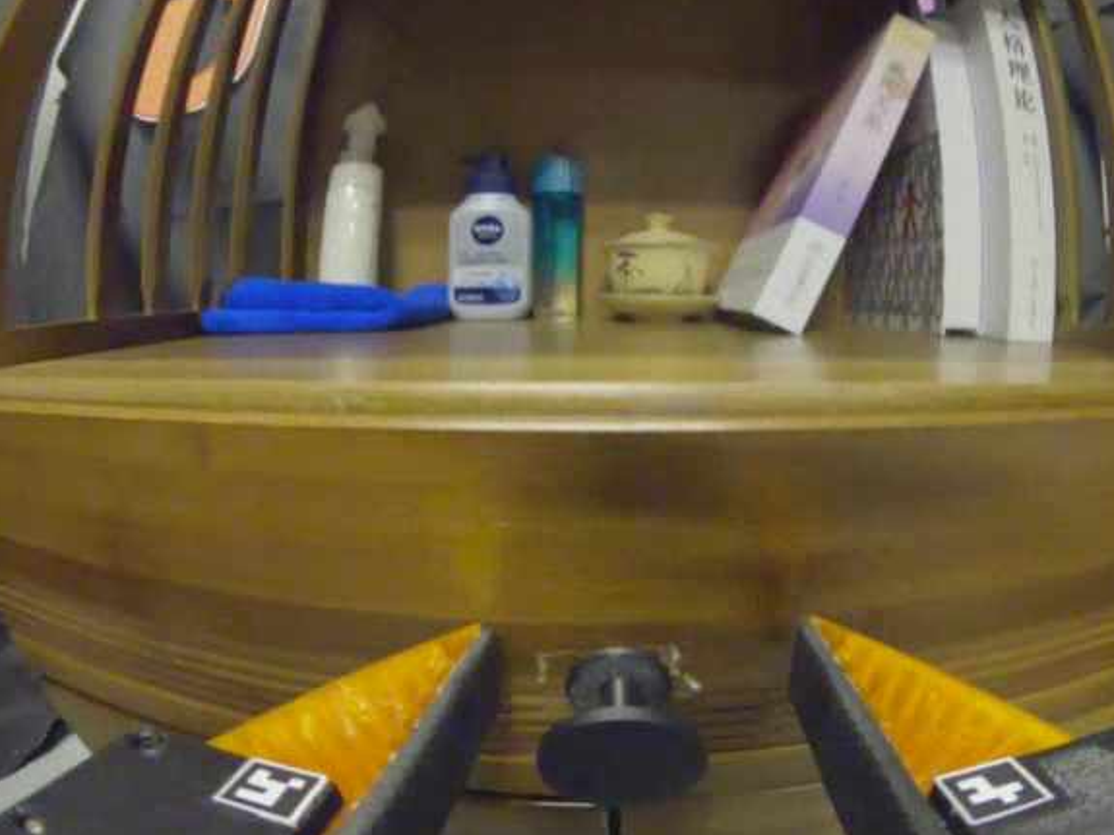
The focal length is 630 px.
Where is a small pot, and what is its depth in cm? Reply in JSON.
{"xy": [657, 258], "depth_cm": 40.0}
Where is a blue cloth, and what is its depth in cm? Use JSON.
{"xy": [270, 307], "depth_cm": 31.8}
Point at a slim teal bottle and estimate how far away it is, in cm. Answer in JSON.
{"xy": [553, 177], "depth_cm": 43.4}
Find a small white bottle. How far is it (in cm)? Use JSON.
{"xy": [355, 186], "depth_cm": 40.9}
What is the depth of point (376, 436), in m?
0.129
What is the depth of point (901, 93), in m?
0.308
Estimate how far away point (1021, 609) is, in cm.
15.1
